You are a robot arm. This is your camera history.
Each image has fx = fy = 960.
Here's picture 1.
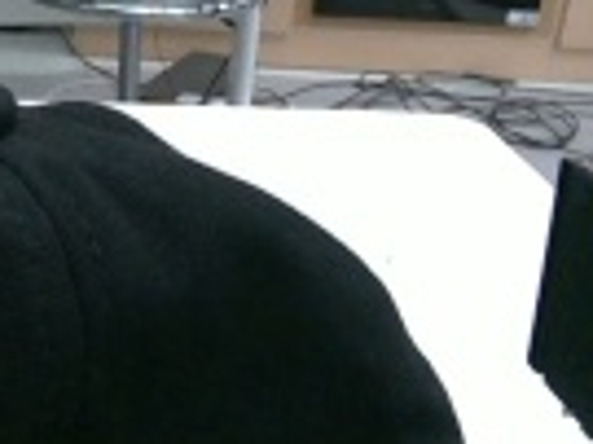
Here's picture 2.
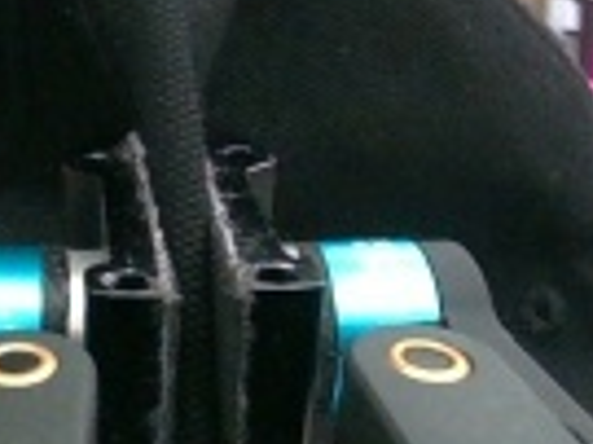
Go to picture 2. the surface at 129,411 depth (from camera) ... 0.09 meters.
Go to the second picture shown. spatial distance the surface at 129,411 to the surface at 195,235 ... 0.02 meters.
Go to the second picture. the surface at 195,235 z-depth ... 0.10 meters.
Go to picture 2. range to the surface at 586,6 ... 1.61 meters.
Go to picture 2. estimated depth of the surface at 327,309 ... 0.09 meters.
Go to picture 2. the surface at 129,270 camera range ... 0.09 meters.
